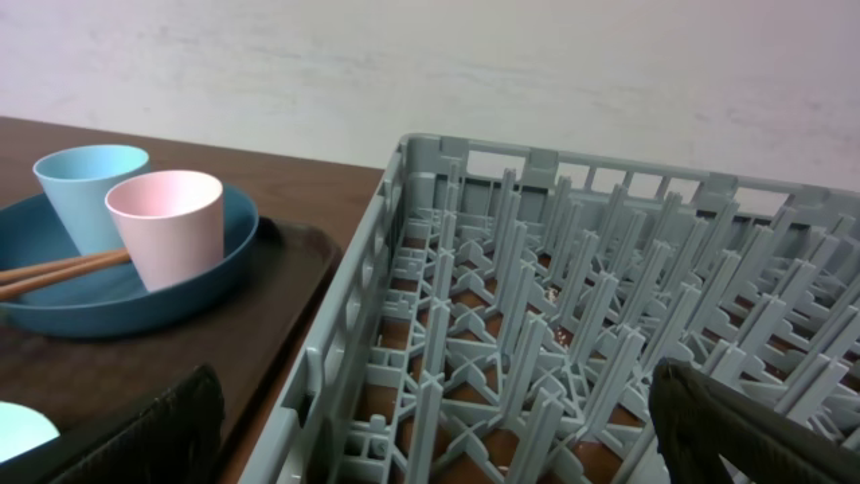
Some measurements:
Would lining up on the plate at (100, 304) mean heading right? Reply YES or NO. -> NO.
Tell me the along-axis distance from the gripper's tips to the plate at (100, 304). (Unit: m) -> 0.153m.
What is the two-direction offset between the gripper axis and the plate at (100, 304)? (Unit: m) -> 0.202m left, then 0.076m down.
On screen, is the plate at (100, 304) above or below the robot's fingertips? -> Above.
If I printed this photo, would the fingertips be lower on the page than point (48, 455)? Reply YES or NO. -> NO.
